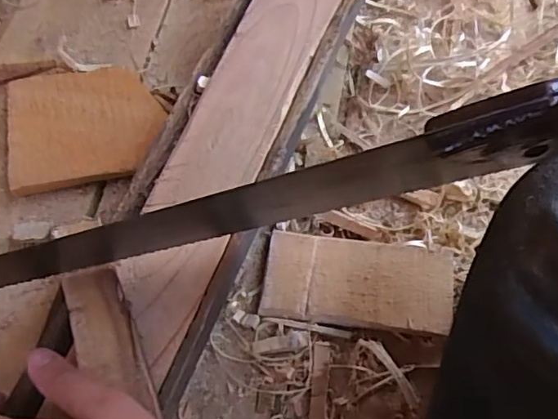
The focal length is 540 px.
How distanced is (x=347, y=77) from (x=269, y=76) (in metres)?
0.102

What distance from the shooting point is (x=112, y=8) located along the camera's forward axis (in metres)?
0.470

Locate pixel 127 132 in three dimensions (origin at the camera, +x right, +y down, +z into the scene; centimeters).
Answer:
(-11.2, -5.7, 40.1)

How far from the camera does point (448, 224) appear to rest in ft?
1.335

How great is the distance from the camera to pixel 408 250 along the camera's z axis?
1.257 feet

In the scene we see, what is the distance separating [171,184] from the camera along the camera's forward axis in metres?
0.347

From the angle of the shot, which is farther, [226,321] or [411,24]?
[411,24]

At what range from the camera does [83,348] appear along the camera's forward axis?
0.294 m

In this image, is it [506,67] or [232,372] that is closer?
[232,372]

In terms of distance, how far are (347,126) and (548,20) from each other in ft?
0.715

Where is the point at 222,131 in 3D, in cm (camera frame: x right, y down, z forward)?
(-3.8, -5.3, 36.6)

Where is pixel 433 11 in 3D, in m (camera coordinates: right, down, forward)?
(0.138, -0.177, 0.493)

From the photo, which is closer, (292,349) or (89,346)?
(89,346)

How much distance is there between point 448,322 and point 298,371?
0.106m

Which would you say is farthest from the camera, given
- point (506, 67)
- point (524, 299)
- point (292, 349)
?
point (506, 67)

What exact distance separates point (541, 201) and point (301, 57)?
0.215m

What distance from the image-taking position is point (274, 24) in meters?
0.400

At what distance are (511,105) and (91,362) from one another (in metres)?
0.243

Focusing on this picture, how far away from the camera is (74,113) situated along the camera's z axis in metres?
0.406

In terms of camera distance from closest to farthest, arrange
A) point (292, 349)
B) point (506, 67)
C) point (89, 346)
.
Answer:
point (89, 346) → point (292, 349) → point (506, 67)

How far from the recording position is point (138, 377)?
289 millimetres

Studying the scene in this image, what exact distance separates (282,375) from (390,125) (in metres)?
0.218

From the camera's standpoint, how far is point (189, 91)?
38.5cm
